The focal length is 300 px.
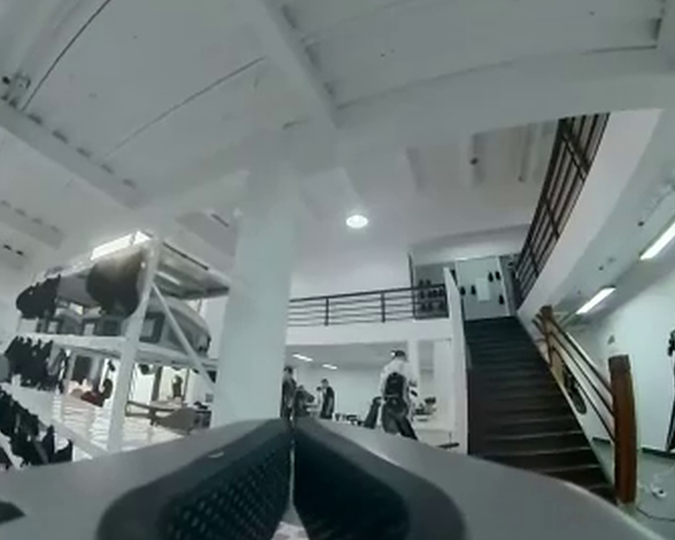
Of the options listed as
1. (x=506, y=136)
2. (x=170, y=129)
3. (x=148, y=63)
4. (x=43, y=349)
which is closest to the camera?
(x=43, y=349)

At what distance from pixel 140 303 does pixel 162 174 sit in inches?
64.72

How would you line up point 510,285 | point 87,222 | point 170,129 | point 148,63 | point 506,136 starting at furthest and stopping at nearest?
point 510,285 → point 506,136 → point 87,222 → point 170,129 → point 148,63

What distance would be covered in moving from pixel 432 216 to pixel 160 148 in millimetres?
4884

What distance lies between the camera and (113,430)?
773mm

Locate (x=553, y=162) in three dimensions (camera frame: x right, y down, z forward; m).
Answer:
(2.545, -1.248, 3.142)

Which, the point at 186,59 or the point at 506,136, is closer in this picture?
the point at 186,59

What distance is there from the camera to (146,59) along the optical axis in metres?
1.27

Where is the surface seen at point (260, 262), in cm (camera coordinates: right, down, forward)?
(-37.8, -3.5, 146.6)

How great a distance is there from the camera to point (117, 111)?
5.085 ft

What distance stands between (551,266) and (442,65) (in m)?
3.21

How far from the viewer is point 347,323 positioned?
6436mm

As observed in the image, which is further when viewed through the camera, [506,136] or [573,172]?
[506,136]

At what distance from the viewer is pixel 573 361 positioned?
3.31 m

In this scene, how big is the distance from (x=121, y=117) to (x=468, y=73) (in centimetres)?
213.5

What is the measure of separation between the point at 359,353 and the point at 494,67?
5667mm

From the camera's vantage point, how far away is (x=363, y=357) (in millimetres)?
6246

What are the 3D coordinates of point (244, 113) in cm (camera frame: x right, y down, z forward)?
(-55.0, -96.9, 168.9)

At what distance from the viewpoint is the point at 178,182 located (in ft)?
6.83

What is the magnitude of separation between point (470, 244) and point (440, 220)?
88.7 centimetres

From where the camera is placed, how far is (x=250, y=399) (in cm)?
119.6

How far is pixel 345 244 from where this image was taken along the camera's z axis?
6.89 metres

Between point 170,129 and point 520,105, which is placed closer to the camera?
point 520,105
